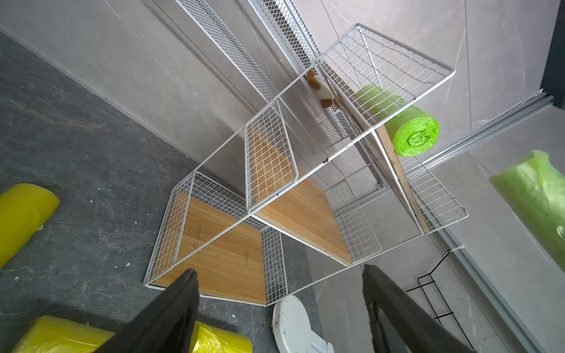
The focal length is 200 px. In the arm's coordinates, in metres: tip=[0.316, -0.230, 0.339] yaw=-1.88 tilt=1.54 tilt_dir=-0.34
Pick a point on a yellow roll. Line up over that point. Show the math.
Yellow roll: at (53, 335)
Where the gripper would land: below the image
Error right in the image ~ -0.030 m
Error up in the image ~ 0.040 m
Image right, in the arm's axes = (cos(yaw), sin(yaw)) = (cos(-1.88), sin(-1.88)) = (-0.304, -0.953)
Image up, in the arm's axes = (-sin(yaw), cos(yaw)) = (0.953, -0.304)
Move = error right * image right + error up * image up = -0.030 * (-0.304, -0.953) + 0.040 * (0.953, -0.304) = (0.047, 0.016) m
Goal = tip + move = (0.316, -0.230) + (0.047, 0.016) = (0.363, -0.214) m
Distance to move = sqrt(0.047**2 + 0.016**2) = 0.050 m
Lined up before moving (within 0.02 m)? 0.050 >= 0.02, so no
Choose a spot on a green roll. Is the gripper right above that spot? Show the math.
Green roll: at (413, 128)
Where the gripper would land: below the image
Error right in the image ~ 0.066 m
Error up in the image ~ 0.140 m
Image right, in the arm's axes = (cos(yaw), sin(yaw)) = (cos(-1.88), sin(-1.88)) = (-0.304, -0.953)
Image up, in the arm's axes = (-sin(yaw), cos(yaw)) = (0.953, -0.304)
Move = error right * image right + error up * image up = 0.066 * (-0.304, -0.953) + 0.140 * (0.953, -0.304) = (0.113, -0.105) m
Goal = tip + move = (0.316, -0.230) + (0.113, -0.105) = (0.429, -0.335) m
Distance to move = sqrt(0.113**2 + (-0.105)**2) = 0.154 m
Lined up (within 0.02 m)? 0.154 >= 0.02, so no
